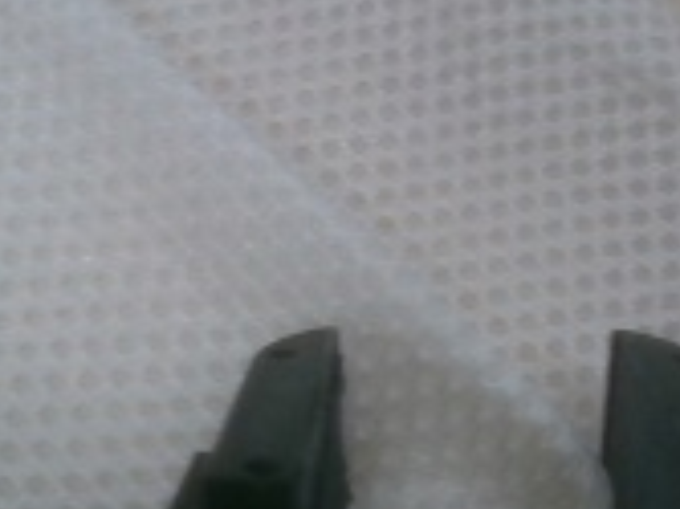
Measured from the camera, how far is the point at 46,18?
0.141m

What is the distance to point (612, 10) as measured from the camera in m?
0.139

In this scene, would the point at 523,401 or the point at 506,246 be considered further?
the point at 506,246

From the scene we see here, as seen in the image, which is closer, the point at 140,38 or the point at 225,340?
the point at 225,340

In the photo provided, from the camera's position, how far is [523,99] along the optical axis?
139mm

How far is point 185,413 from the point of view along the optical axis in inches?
4.03

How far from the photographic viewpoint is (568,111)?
138 millimetres

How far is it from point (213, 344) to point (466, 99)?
59mm

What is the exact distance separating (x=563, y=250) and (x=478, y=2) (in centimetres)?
4.2

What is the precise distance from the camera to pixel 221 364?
0.105 meters

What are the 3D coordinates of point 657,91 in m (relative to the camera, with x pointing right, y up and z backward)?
(0.049, 0.025, -0.136)

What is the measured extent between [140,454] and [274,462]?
0.032 metres

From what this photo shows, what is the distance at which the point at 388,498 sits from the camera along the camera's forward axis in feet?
0.323

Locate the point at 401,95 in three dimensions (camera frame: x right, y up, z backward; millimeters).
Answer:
(10, 24, -141)

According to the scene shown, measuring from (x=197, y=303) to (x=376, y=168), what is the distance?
0.138ft

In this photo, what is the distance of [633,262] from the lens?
4.97 inches

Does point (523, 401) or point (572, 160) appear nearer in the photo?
point (523, 401)

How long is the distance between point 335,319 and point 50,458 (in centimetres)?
3.6

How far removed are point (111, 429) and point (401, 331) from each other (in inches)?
1.38

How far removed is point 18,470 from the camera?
0.100 meters

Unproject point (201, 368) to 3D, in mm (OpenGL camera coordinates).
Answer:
(-16, -14, -105)
